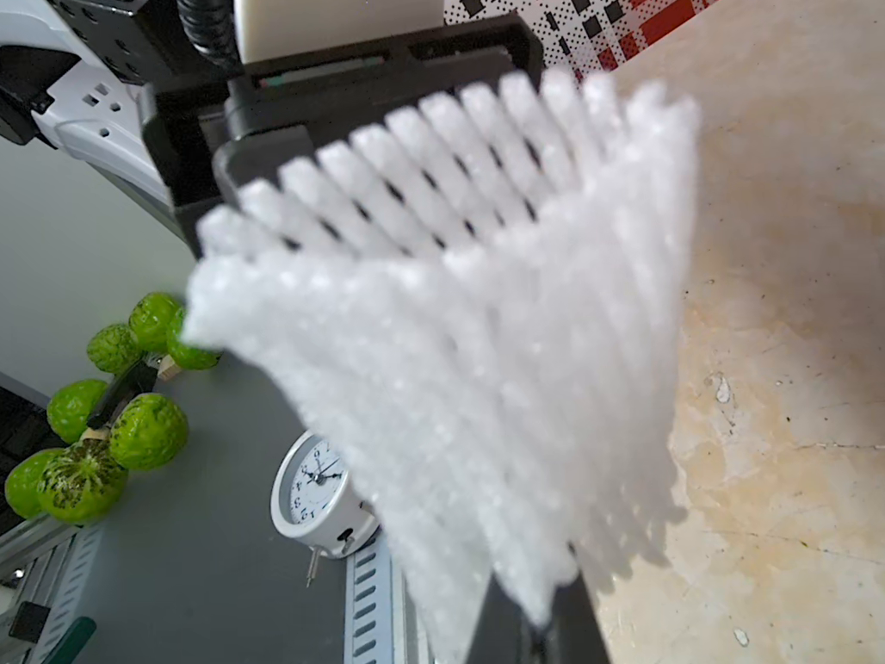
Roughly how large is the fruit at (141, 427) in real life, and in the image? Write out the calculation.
Physical size ≈ 6.8 cm
Endpoints: (124, 410), (173, 459)
Size in pixels = √((173 − 124)² + (459 − 410)²) = 69 px
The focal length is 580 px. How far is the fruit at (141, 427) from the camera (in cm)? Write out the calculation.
Depth = focal length × physical size ÷ size in pixels = 580 × 6.8 ÷ 69 = 57.2 cm
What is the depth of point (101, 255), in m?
0.779
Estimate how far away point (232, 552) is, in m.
0.498
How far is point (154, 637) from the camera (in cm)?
48.5
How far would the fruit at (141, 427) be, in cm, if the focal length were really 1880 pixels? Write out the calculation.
Depth = focal length × physical size ÷ size in pixels = 1880 × 6.8 ÷ 69 = 185.3 cm
